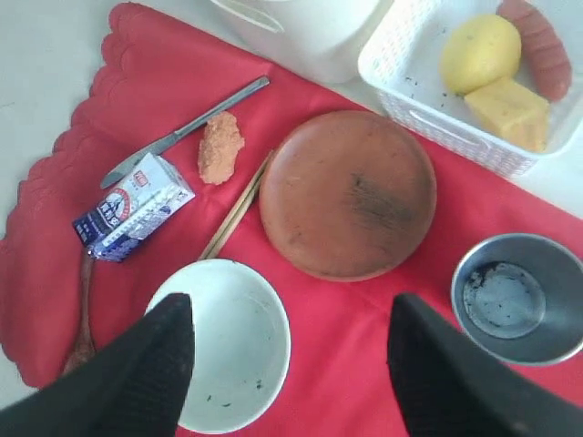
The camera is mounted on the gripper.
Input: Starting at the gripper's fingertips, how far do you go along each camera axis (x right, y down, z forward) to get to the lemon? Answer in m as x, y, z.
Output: (0.137, -0.139, 0.209)
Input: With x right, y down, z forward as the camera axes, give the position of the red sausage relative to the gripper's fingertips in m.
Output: (0.190, -0.147, 0.222)
